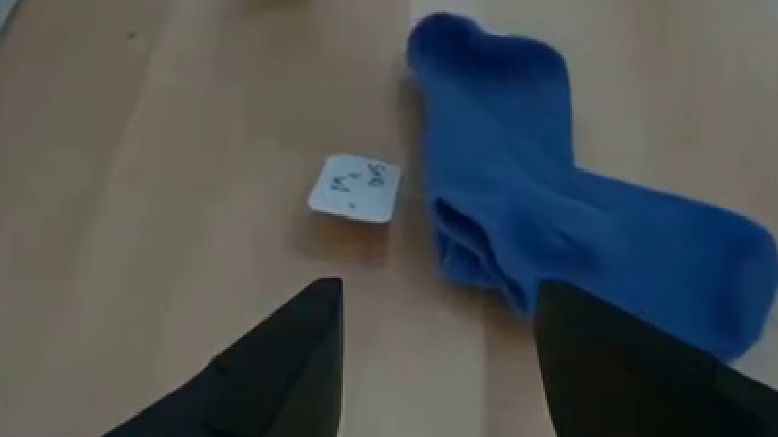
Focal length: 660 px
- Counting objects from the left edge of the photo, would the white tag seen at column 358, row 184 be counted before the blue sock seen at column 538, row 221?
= yes
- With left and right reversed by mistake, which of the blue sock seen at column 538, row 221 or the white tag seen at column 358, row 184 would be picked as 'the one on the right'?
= the white tag
